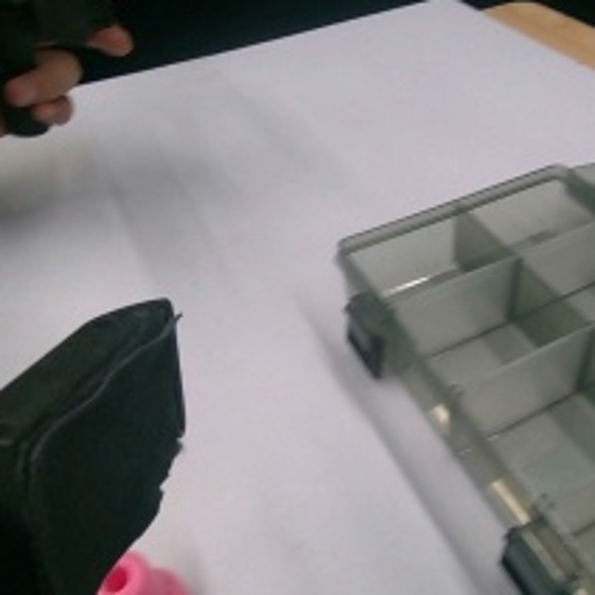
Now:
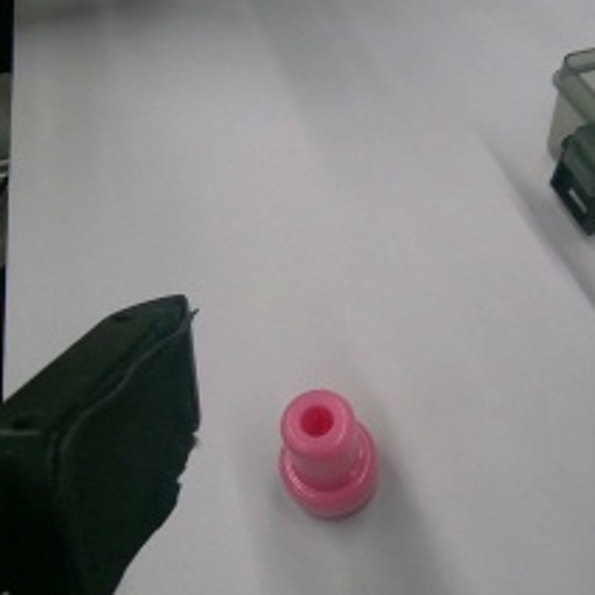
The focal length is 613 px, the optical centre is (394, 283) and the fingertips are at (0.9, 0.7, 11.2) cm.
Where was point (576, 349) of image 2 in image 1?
[365, 479]
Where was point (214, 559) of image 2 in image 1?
out of view
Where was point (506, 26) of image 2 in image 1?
[323, 204]
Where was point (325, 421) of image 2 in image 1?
[124, 579]
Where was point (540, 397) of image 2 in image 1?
[333, 526]
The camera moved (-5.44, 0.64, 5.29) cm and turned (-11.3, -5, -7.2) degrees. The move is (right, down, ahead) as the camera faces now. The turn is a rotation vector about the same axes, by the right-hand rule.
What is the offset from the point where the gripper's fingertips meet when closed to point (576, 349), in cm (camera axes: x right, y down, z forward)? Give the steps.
In image 1: (365, 479)
Lens distortion: small
Without the rotation = (365, 479) rotated by (11.3, 5, 7.2) degrees = (403, 351)
Parallax in x = 403 - 576 = -173 px
Pixels from centre = 403 - 394 = 9 px
Depth = (focal length * move right - pixels from centre * move ahead) / parallax = (613 * (-5.44) - 9 * 5.29) / (-173) = (-3334.72 - 47.61) / (-173) = -3382.33 / (-173) = 19.6 cm
Right of the camera = (x - centre x) * depth / focal length = (576 - 394) * 19.6 / 613 = 5.8 cm
Down from the camera = (y - centre y) * depth / focal length = (349 - 283) * 19.6 / 613 = 2.1 cm
From the fingertips = (right, down, depth) - fingertips = (5.8, 2.1, 19.6) - (0.9, 0.7, 11.2) = (4.9, 1.4, 8.4) cm
Would closing now pinch that exact spot? no
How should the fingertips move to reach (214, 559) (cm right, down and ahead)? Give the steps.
In image 1: out of view, so can't triangulate
Depth by eye ~ 15.8 cm
Right of the camera = (x - centre x) * depth / focal length = (214 - 394) * 15.8 / 613 = -4.6 cm
Down from the camera = (y - centre y) * depth / focal length = (559 - 283) * 15.8 / 613 = 7.1 cm
From the fingertips = (right, down, depth) - fingertips = (-4.6, 7.1, 15.8) - (0.9, 0.7, 11.2) = (-5.5, 6.4, 4.6) cm
Would closing now pinch that exact spot? no
